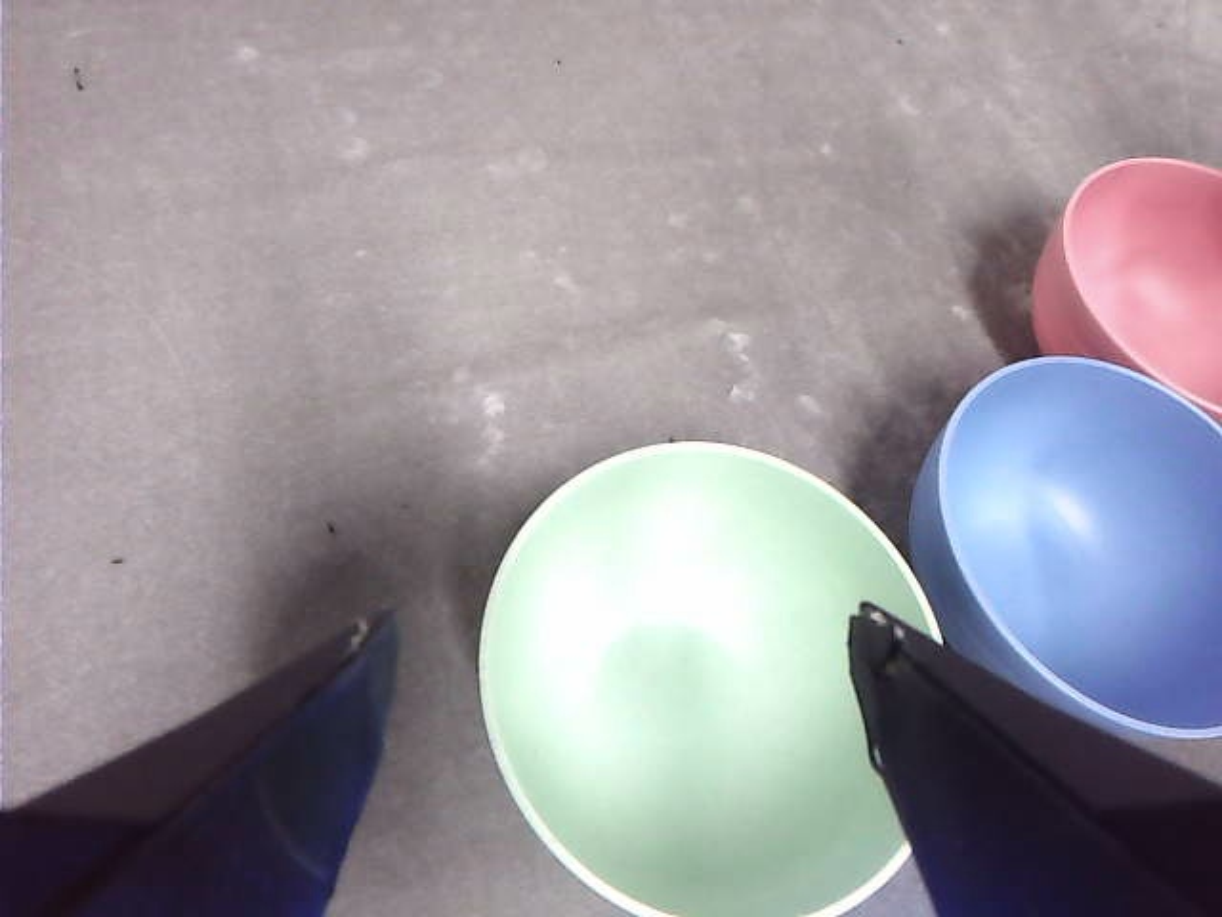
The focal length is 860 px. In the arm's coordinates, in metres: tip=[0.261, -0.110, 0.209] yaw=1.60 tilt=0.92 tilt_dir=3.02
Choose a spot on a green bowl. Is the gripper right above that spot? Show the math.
Green bowl: at (673, 715)
Going straight down, the gripper lands at: (519, 835)
Offset right in the picture ≈ -0.002 m
Offset up in the picture ≈ -0.021 m (as if seen from straight overhead; perspective puts the point's pixel above the landing spot)
Picture right, in the arm's axes = (cos(yaw), sin(yaw)) = (cos(1.60), sin(1.60)) = (-0.029, 1.000)
Picture up, in the arm's axes = (-sin(yaw), cos(yaw)) = (-1.000, -0.029)
Move = offset right × picture right + offset up × picture up = -0.002 × (-0.029, 1.000) + (-0.021) × (-1.000, -0.029) = (0.021, -0.001) m
New position = tip + move = (0.261, -0.110) + (0.021, -0.001) = (0.282, -0.111) m
Length of the move = √(0.021² + (-0.001)²) = 0.021 m
Lined up (within 0.02 m)? 0.021 ≥ 0.02, so no
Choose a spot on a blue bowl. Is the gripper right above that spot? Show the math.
Blue bowl: at (1066, 516)
Going straight down, the gripper lands at: (519, 835)
Offset right in the picture ≈ 0.235 m
Offset up in the picture ≈ 0.135 m
Picture right, in the arm's axes = (cos(yaw), sin(yaw)) = (cos(1.60), sin(1.60)) = (-0.029, 1.000)
Picture up, in the arm's axes = (-sin(yaw), cos(yaw)) = (-1.000, -0.029)
Move = offset right × picture right + offset up × picture up = 0.235 × (-0.029, 1.000) + 0.135 × (-1.000, -0.029) = (-0.142, 0.231) m
New position = tip + move = (0.261, -0.110) + (-0.142, 0.231) = (0.119, 0.121) m
Length of the move = √((-0.142)² + 0.231²) = 0.271 m
Lined up (within 0.02 m)? 0.271 ≥ 0.02, so no
